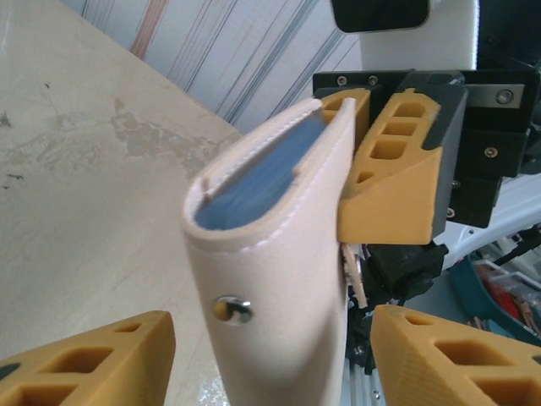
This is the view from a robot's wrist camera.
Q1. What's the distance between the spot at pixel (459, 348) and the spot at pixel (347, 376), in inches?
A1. 14 inches

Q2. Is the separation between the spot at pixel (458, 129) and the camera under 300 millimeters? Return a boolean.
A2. true

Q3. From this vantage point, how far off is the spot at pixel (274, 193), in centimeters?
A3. 6 centimeters

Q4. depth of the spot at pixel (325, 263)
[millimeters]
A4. 78 millimeters

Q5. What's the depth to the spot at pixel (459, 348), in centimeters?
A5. 7 centimeters

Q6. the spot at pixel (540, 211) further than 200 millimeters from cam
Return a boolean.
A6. true

